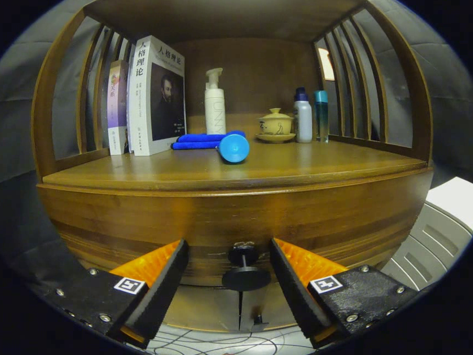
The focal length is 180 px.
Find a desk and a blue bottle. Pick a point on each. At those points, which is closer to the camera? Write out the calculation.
Desk: at (310, 167), depth ≈ 16.1 cm
Blue bottle: at (233, 147), depth ≈ 19.7 cm
Comparison: 16.1 < 19.7
Closer to the camera: desk
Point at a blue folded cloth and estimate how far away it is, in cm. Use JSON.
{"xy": [199, 139], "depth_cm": 34.0}
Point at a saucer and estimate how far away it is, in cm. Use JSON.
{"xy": [276, 138], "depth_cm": 35.8}
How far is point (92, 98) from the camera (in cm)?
24.9
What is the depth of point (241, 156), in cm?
19.6
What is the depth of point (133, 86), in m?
0.255
